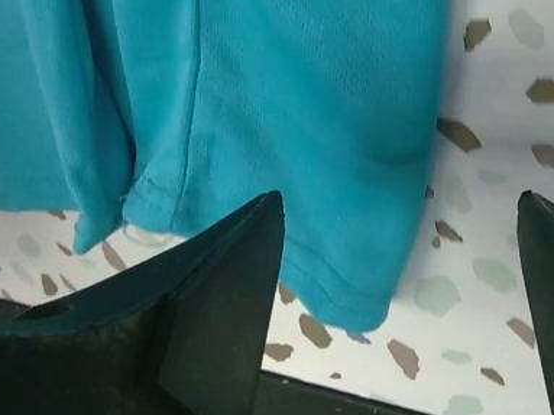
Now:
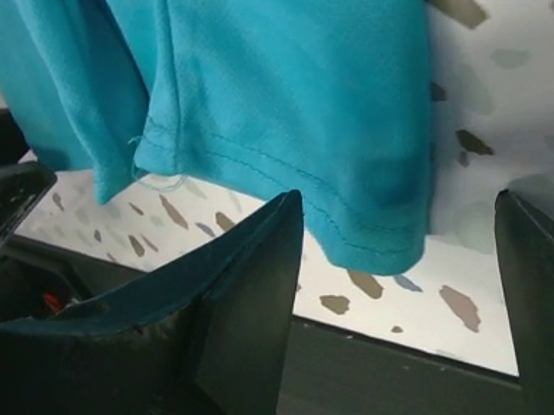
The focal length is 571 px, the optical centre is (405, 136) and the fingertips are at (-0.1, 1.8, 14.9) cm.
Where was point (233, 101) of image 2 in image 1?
[237, 175]
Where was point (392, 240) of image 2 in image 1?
[373, 304]
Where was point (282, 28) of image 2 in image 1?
[299, 121]
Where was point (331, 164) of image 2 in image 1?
[322, 233]
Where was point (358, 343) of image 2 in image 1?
[292, 387]
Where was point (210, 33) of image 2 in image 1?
[231, 117]
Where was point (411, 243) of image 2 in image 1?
[387, 307]
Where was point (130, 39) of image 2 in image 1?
[137, 105]
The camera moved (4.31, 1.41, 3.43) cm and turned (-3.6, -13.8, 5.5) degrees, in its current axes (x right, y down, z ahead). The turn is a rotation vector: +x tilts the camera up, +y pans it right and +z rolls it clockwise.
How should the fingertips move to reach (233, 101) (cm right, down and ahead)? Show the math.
Match in image 1: (237, 175)
Lens distortion: small
With the camera's turn undone = (237, 175) rotated by (3.6, 13.8, -5.5) degrees = (382, 147)
Shift in x = 382 - 233 = 149 px
Pixels from centre = 382 - 405 = -23 px
Depth = (focal length · move right - pixels from centre · move ahead) / shift = (571 · 4.31 - (-23) · 3.43) / 149 = (2461.01 - (-78.89)) / 149 = 2539.9 / 149 = 17.0 cm
Right of the camera = (x - centre x) · depth / focal length = (233 - 405) · 17.0 / 571 = -5.1 cm
Down from the camera = (y - centre y) · depth / focal length = (101 - 136) · 17.0 / 571 = -1.0 cm
From the fingertips = (right, down, depth) - fingertips = (-5.1, -1.0, 17.0) - (-0.1, 1.8, 14.9) = (-5.0, -2.8, 2.1) cm
Between the fingers? no
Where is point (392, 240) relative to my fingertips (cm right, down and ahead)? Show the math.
Match in image 1: (373, 304)
Lens distortion: small
With the camera's turn undone = (373, 304) rotated by (3.6, 13.8, -5.5) degrees = (526, 264)
Shift in x = 526 - 392 = 134 px
Pixels from centre = 526 - 405 = 121 px
Depth = (focal length · move right - pixels from centre · move ahead) / shift = (571 · 4.31 - 121 · 3.43) / 134 = (2461.01 - 415.03) / 134 = 2045.98 / 134 = 15.3 cm
Right of the camera = (x - centre x) · depth / focal length = (392 - 405) · 15.3 / 571 = -0.3 cm
Down from the camera = (y - centre y) · depth / focal length = (240 - 136) · 15.3 / 571 = 2.8 cm
From the fingertips = (right, down, depth) - fingertips = (-0.3, 2.8, 15.3) - (-0.1, 1.8, 14.9) = (-0.2, 1.0, 0.4) cm
Between the fingers? yes
